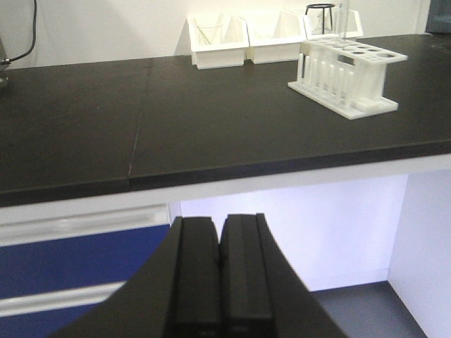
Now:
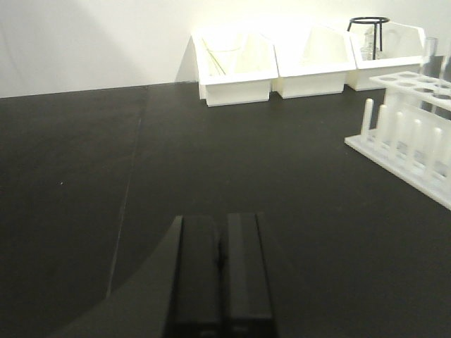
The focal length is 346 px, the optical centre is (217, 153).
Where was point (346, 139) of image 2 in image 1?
[288, 83]
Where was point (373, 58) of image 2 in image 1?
[322, 33]
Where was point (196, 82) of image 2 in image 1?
[190, 55]
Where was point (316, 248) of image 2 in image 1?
[253, 129]
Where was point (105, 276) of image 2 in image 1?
[133, 141]
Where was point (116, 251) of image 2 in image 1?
[138, 133]
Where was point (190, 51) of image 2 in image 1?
[185, 31]
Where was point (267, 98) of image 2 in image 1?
[242, 64]
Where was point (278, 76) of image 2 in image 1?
[249, 45]
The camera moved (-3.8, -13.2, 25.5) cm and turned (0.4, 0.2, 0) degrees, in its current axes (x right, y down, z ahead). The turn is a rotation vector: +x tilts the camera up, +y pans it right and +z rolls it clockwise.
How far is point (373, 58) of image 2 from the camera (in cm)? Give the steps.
In image 1: (322, 33)
Lens distortion: small
Corrected for the turn = (322, 33) rotated by (-0.4, -0.2, 0) degrees = (320, 36)
Shift in x = 320 - 373 = -53 px
Pixels from centre = 320 - 217 = 103 px
Depth = (focal length * move right - pixels from centre * move ahead) / shift = (346 * (-3.8) - 103 * 25.5) / (-53) = (-1314.8 - 2626.5) / (-53) = -3941.3 / (-53) = 74.4 cm
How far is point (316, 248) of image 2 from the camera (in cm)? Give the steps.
In image 1: (253, 129)
Lens distortion: small
Corrected for the turn = (253, 129) rotated by (-0.4, -0.2, 0) degrees = (252, 131)
Shift in y = 131 - 248 = -117 px
Pixels from centre = 131 - 153 = -22 px
Depth = (focal length * move down - pixels from centre * move ahead) / shift = (346 * (-13.2) - (-22) * 25.5) / (-117) = (-4567.2 - (-561)) / (-117) = -4006.2 / (-117) = 34.2 cm
